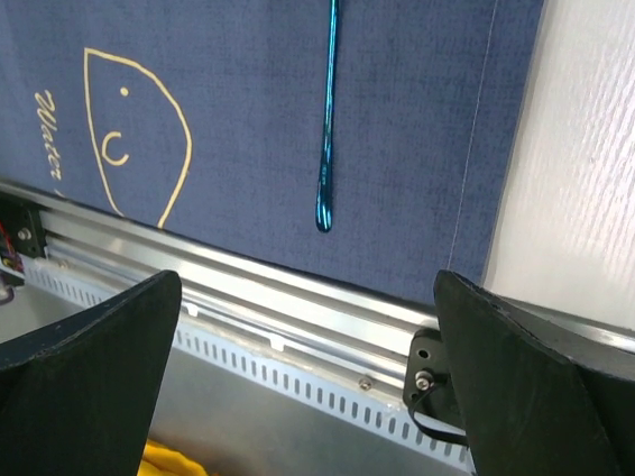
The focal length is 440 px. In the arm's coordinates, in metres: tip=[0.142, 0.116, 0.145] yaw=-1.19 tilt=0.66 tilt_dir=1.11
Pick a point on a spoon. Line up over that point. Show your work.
Spoon: pixel (329, 88)
Where the gripper would land: (412, 171)
Offset right in the picture ≈ -0.053 m
Offset up in the picture ≈ 0.045 m
Picture right, in the arm's axes = (cos(yaw), sin(yaw)) = (cos(-1.19), sin(-1.19)) = (0.372, -0.928)
Picture up, in the arm's axes = (-sin(yaw), cos(yaw)) = (0.928, 0.372)
Move = offset right × picture right + offset up × picture up = -0.053 × (0.372, -0.928) + 0.045 × (0.928, 0.372) = (0.022, 0.066) m
Target = tip + move = (0.142, 0.116) + (0.022, 0.066) = (0.164, 0.182) m
Distance to move = √(0.022² + 0.066²) = 0.070 m
Lined up before the move (within 0.02 m)? 0.070 ≥ 0.02, so no
